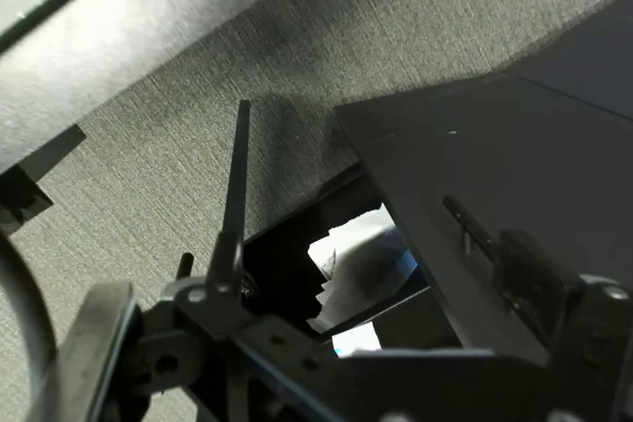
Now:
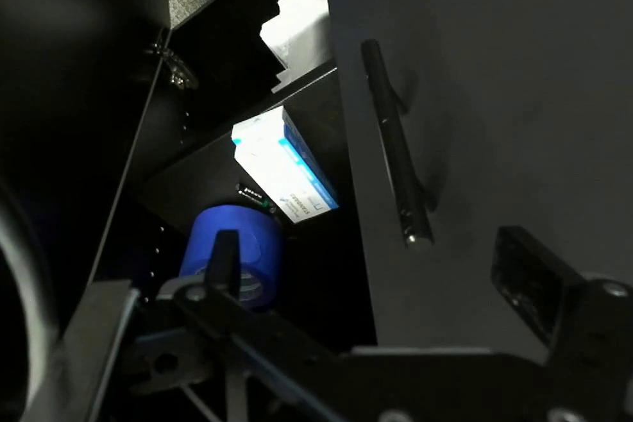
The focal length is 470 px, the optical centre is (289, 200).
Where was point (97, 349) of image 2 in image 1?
on the gripper
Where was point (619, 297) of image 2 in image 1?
on the gripper
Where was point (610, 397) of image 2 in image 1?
on the gripper
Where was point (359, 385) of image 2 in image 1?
on the gripper
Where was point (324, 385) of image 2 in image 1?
on the gripper
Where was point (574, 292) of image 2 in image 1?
on the gripper
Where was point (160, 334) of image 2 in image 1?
on the gripper
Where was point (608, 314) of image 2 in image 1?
on the gripper
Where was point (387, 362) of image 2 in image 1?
on the gripper
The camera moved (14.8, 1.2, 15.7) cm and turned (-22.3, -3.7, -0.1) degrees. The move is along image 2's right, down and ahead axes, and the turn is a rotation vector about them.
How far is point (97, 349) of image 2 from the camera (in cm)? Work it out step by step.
In image 1: it moves with the camera, so can't triangulate
Depth ~ 9.4 cm
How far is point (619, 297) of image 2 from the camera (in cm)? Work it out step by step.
In image 1: it moves with the camera, so can't triangulate
Depth ~ 11.3 cm
